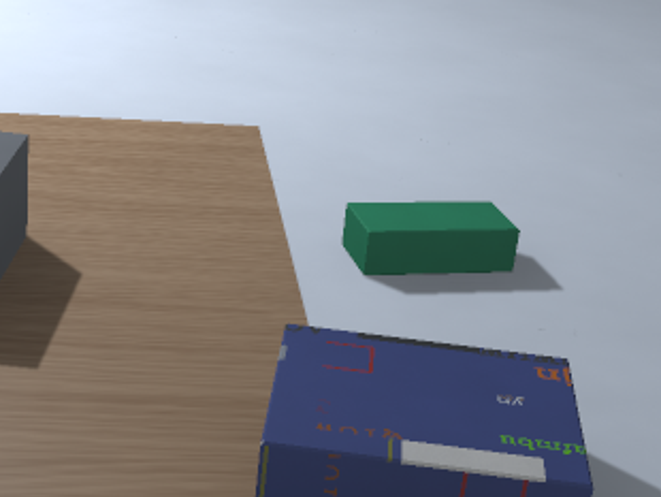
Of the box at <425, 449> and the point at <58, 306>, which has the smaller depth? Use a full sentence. The box at <425, 449> and the point at <58, 306> differ in depth, and the closer of them is the box at <425, 449>.
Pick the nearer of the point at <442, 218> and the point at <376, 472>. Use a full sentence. Comparing the point at <442, 218> with the point at <376, 472>, the nearer to the camera is the point at <376, 472>.
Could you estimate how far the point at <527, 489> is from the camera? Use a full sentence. From where the picture was taken, the point at <527, 489> is about 38.1 centimetres away.
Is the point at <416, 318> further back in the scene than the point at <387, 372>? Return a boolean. True
